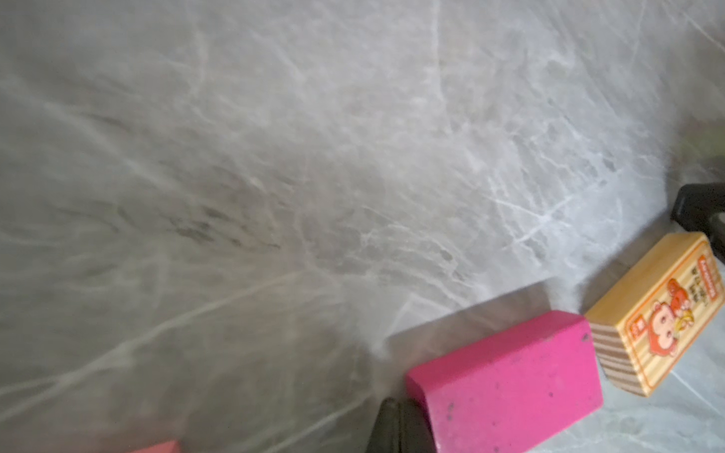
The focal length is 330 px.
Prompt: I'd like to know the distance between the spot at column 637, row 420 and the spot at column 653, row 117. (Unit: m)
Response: approx 0.120m

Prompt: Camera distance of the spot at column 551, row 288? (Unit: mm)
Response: 115mm.

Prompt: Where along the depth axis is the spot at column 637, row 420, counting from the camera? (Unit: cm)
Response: Depth: 12.2cm.

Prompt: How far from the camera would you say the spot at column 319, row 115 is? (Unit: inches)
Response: Somewhere near 3.9in.

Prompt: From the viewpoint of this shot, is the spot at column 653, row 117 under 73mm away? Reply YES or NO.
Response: NO

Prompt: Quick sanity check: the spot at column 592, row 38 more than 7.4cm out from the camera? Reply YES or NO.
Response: YES

